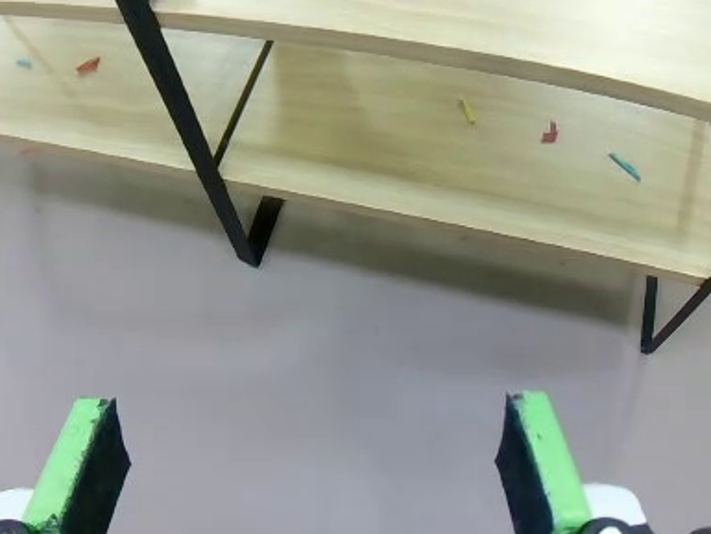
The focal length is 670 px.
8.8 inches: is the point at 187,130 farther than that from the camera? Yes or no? yes
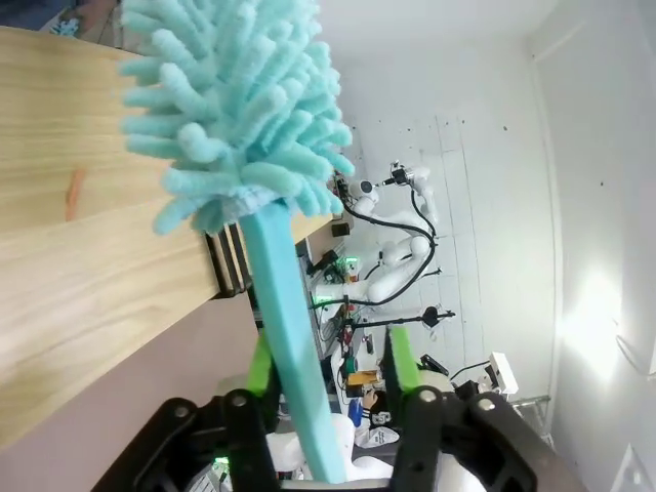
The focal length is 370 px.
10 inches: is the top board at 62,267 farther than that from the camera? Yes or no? no
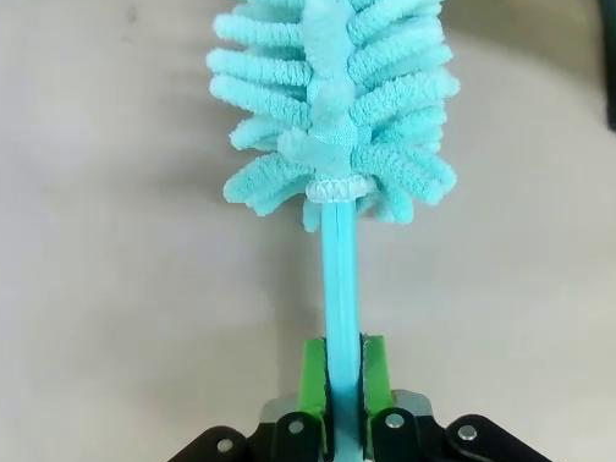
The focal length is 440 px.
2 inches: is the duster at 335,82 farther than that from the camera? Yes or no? yes
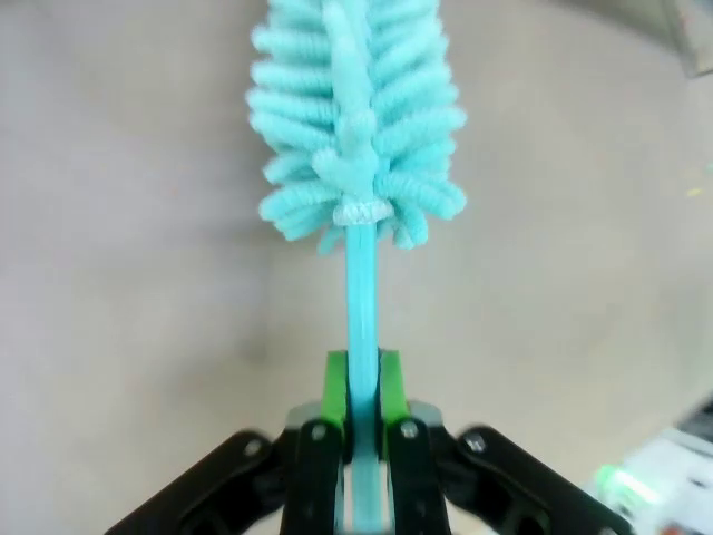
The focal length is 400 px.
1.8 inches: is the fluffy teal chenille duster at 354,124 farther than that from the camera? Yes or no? yes
